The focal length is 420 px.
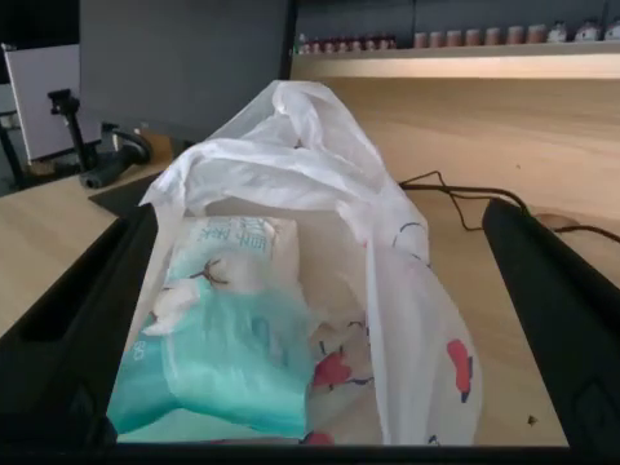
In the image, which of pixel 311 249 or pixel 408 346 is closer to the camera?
pixel 408 346

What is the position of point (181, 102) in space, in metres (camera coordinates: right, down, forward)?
(-0.134, -0.134, 0.430)

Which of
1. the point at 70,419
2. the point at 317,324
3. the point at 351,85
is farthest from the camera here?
the point at 351,85

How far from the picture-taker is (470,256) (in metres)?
0.40

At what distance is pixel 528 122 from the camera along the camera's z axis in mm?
448

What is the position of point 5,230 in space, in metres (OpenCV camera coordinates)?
(-0.404, -0.002, 0.537)

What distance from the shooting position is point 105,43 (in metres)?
0.55

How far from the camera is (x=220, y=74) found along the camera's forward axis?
374 millimetres

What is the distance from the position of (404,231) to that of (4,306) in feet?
1.20

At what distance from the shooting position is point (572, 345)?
0.08 meters

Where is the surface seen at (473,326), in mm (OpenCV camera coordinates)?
(119, 69, 315)

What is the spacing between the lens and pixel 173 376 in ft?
0.67

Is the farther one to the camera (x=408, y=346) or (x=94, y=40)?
(x=94, y=40)

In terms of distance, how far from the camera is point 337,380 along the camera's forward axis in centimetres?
25.7

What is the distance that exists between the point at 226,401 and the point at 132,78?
17.48 inches

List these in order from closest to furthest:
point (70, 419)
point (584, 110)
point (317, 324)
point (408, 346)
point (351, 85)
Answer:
point (70, 419) < point (408, 346) < point (317, 324) < point (584, 110) < point (351, 85)

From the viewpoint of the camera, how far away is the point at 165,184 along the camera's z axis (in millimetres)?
314

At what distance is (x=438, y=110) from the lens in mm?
505

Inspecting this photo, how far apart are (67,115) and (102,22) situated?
17.75 inches

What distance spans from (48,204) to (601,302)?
0.69 metres

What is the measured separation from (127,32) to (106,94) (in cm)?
11.1

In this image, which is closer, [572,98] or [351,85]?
[572,98]

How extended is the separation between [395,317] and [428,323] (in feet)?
0.05
